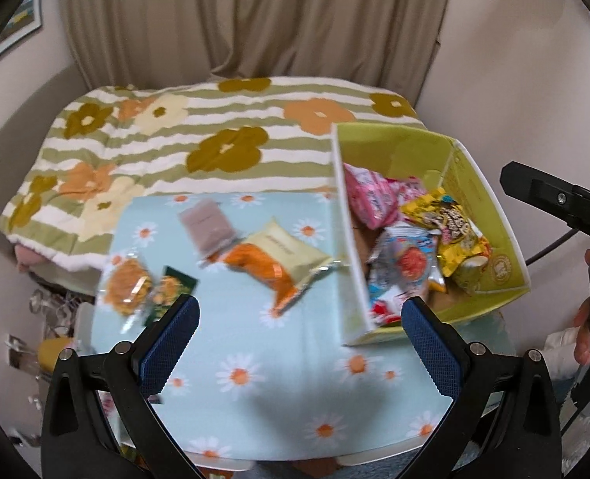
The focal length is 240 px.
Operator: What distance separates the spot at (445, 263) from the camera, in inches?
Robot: 10.1 in.
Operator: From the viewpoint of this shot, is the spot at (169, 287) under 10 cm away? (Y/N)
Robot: N.
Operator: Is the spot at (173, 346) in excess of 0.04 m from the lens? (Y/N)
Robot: Y.
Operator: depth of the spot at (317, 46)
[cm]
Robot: 100.0 cm.
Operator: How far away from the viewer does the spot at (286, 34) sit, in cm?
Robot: 93.8 cm.
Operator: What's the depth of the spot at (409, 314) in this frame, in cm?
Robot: 9.8 cm.
